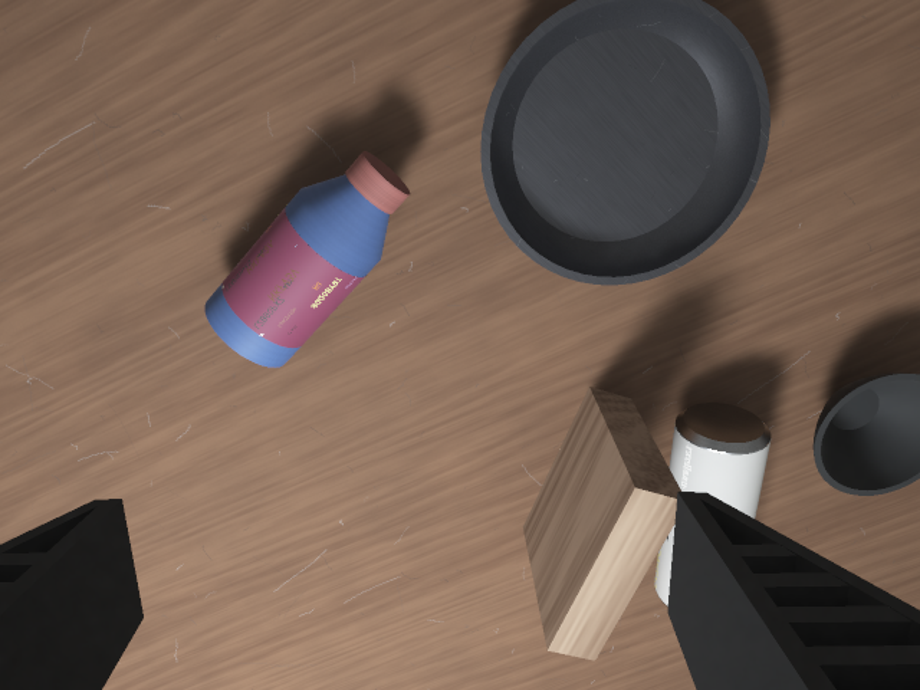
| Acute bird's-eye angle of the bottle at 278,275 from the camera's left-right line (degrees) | 47 |
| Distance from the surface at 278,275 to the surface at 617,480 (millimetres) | 196 |
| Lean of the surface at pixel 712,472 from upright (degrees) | 61 |
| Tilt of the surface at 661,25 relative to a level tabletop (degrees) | 46 |
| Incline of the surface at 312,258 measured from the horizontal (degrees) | 5 |
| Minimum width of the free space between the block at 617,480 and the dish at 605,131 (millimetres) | 74 |
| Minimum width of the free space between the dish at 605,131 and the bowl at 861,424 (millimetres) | 121 |
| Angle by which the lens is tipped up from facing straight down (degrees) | 25 |
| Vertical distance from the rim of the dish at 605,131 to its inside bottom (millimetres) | 20 |
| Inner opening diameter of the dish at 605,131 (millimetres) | 132 |
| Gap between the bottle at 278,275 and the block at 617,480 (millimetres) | 151 |
